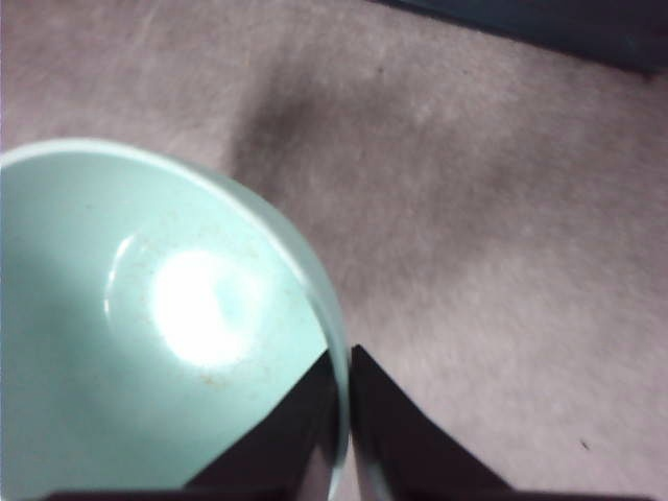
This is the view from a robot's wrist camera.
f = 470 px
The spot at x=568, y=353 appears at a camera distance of 0.198 meters.
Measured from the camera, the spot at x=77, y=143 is 0.101 meters away.
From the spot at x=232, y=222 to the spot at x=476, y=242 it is 0.106 meters.
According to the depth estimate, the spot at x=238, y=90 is 0.211 meters from the camera.
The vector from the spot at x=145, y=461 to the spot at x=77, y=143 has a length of 0.105 meters.
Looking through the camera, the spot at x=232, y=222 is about 0.146 meters away.
